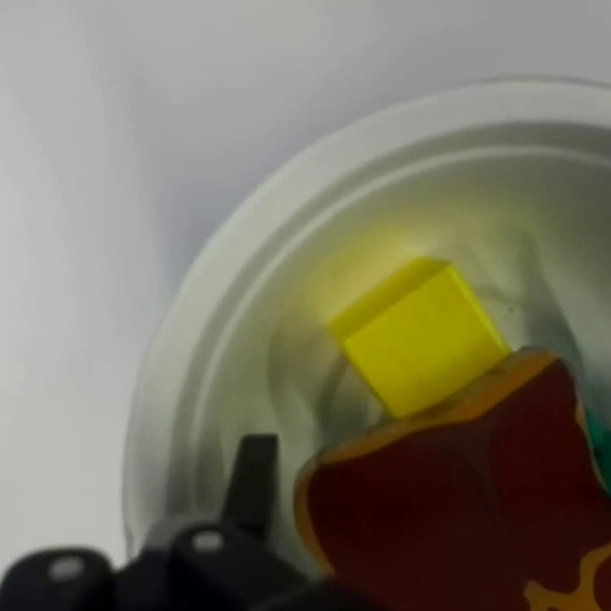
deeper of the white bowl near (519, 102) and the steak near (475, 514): the steak
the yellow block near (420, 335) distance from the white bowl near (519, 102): 6.0 cm
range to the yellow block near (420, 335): 18.3 cm
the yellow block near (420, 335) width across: 3.2 cm
